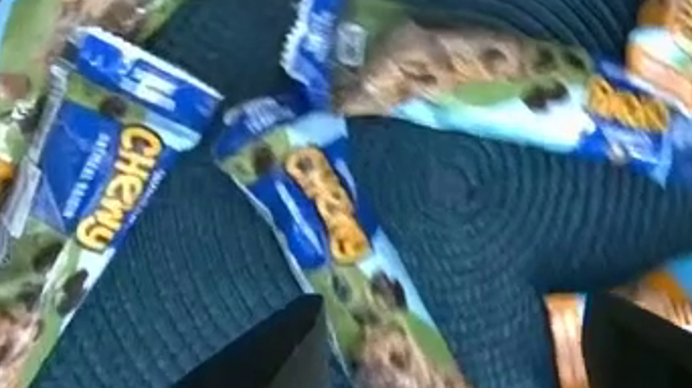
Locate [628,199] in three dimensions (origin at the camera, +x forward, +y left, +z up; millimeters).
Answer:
(218, -97, -2)

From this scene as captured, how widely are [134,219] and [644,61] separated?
0.164 m

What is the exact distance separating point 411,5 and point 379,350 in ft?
0.342

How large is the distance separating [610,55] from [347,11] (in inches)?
3.64

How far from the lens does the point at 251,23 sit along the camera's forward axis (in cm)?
19.4

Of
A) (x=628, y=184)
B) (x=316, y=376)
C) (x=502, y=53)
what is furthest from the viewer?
(x=628, y=184)

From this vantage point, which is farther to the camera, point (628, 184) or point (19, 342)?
point (628, 184)

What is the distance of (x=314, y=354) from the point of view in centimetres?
9.4

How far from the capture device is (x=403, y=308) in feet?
0.622

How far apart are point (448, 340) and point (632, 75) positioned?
0.103 meters

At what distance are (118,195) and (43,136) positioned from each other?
0.073 feet

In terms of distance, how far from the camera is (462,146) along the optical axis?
0.207 metres

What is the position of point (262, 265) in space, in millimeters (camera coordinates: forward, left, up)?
(198, 25, -21)

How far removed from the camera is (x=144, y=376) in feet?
0.637

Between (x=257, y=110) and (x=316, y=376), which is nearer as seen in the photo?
(x=316, y=376)

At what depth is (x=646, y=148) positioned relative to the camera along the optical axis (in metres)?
0.203

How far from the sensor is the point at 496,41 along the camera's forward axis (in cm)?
18.6

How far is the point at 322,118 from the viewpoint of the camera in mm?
188

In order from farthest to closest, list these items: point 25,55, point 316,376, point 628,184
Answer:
point 628,184
point 25,55
point 316,376

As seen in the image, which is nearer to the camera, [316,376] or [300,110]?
[316,376]

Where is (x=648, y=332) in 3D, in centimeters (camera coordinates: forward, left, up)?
(8.3, -4.0, -1.8)

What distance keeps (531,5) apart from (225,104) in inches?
3.99

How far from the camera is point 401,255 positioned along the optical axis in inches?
8.14
